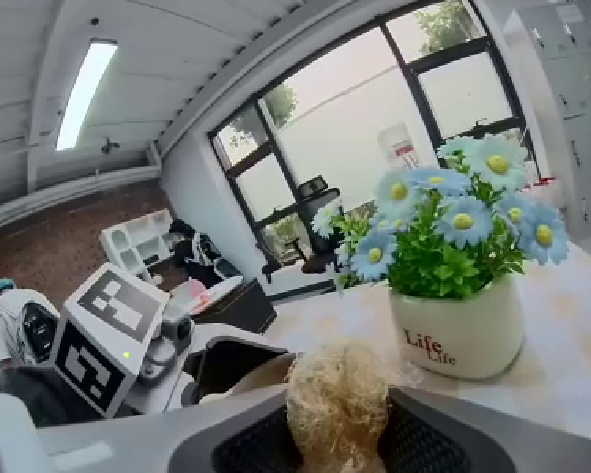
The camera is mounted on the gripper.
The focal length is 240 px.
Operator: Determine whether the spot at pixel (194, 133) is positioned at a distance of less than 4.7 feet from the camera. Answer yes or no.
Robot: no
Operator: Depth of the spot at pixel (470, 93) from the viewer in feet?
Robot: 5.9
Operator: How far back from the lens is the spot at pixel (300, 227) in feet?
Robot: 10.5
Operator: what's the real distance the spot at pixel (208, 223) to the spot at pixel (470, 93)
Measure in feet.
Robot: 11.9
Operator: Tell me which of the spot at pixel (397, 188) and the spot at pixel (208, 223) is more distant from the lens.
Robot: spot at pixel (208, 223)
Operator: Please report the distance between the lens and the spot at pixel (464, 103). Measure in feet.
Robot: 6.1
